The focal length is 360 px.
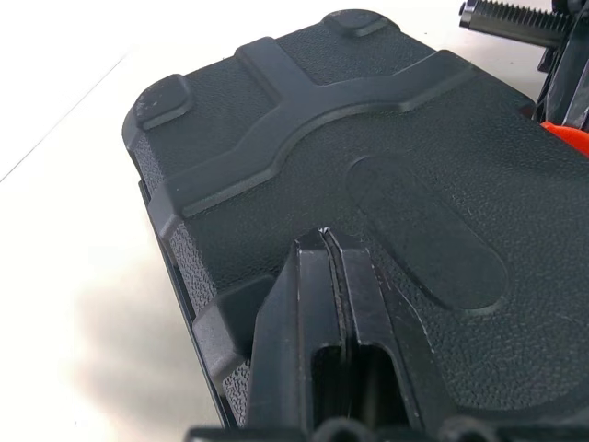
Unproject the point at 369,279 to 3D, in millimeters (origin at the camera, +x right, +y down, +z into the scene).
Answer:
(14, 11, 70)

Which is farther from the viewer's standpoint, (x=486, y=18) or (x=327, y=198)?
(x=486, y=18)

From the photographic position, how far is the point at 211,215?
0.119 meters

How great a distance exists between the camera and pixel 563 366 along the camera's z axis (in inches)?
3.37

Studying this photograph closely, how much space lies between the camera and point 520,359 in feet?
0.285

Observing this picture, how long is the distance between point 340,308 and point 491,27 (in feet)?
0.564

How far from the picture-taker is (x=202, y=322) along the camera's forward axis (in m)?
0.102

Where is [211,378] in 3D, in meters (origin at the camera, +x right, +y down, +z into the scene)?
(-0.021, 0.039, 0.092)

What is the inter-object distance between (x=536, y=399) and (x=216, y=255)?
0.089 meters

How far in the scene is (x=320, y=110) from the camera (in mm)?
137

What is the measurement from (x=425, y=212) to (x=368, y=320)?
0.196ft

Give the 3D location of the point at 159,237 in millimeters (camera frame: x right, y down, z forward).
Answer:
(-46, 5, 123)

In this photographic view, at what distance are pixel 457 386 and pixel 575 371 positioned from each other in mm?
29

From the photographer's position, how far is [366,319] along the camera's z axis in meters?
0.062

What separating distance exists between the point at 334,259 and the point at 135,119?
11.9cm

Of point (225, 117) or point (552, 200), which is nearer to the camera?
point (552, 200)

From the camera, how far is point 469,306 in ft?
0.308

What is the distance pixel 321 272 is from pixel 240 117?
9.4 cm

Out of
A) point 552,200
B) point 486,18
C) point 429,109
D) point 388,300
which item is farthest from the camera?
point 486,18

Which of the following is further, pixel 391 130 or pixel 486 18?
pixel 486 18

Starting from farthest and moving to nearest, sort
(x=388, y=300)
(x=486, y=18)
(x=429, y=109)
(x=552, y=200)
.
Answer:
(x=486, y=18), (x=429, y=109), (x=552, y=200), (x=388, y=300)

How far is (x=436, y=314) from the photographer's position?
93 millimetres

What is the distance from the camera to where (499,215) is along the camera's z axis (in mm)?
108
